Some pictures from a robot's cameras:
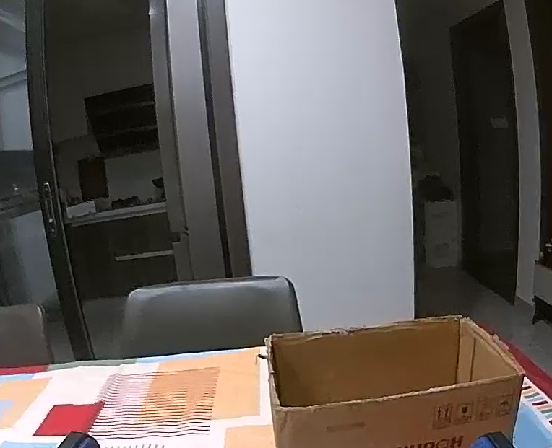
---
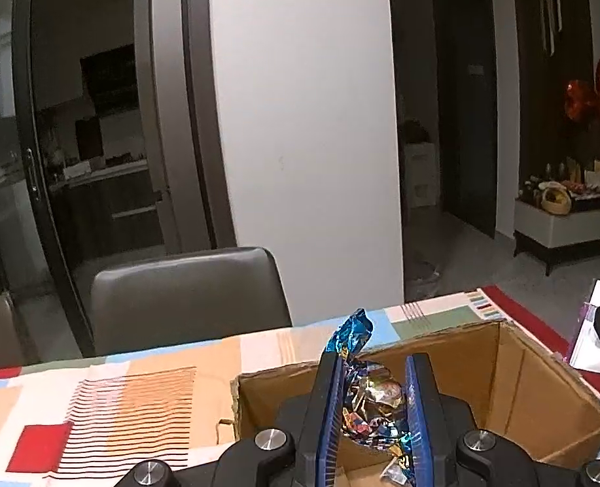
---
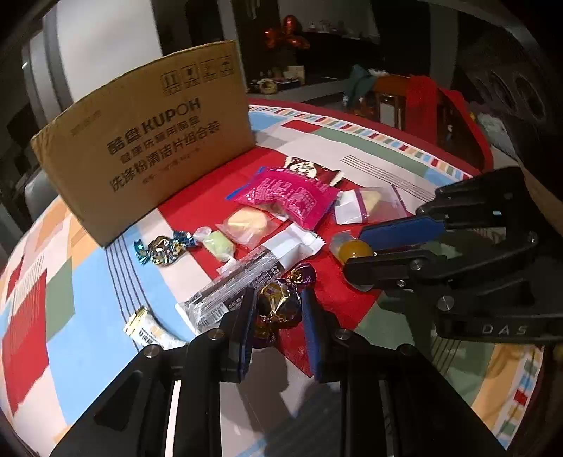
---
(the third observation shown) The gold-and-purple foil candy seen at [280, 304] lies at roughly 12 cm from the camera.
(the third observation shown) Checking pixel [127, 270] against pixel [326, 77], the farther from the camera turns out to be pixel [326, 77].
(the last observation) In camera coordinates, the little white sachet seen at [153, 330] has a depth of 11 cm.
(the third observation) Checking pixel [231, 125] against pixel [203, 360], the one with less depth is pixel [203, 360].
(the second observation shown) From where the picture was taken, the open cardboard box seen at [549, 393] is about 25 cm away.
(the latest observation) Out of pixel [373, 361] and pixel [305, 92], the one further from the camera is pixel [305, 92].
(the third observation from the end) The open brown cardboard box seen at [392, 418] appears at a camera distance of 33 cm.
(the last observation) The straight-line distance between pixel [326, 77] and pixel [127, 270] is 332 cm.
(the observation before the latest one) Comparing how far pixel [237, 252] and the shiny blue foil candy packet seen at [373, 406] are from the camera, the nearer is the shiny blue foil candy packet seen at [373, 406].
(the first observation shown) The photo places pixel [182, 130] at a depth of 168 cm.
